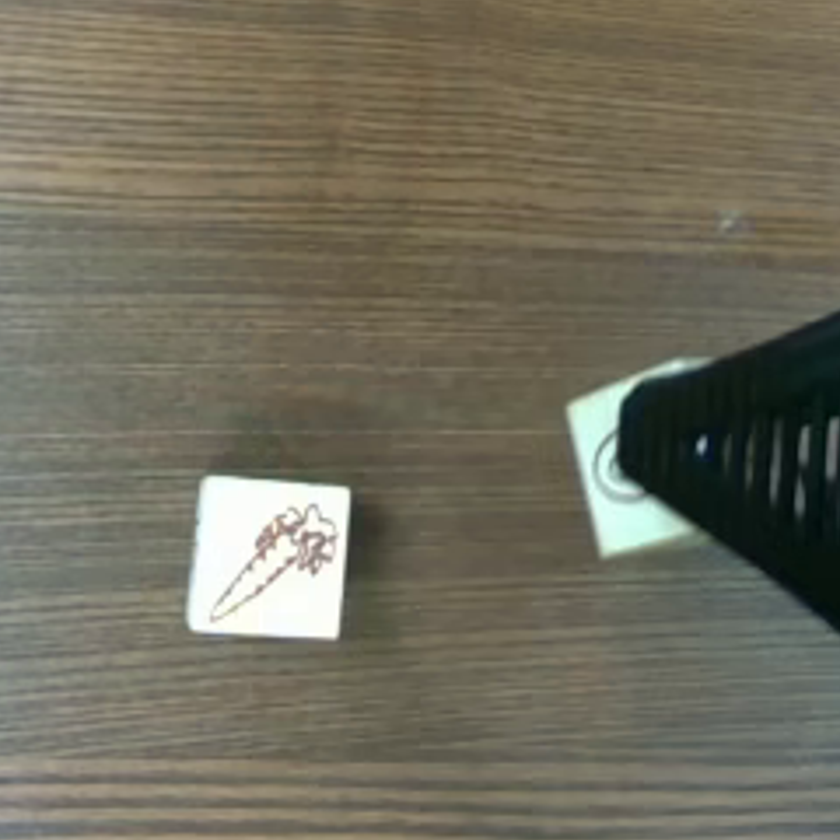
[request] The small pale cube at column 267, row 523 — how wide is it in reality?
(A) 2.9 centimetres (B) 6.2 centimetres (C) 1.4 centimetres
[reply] (A)
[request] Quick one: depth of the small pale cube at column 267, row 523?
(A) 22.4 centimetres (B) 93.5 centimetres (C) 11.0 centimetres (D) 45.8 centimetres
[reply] (A)
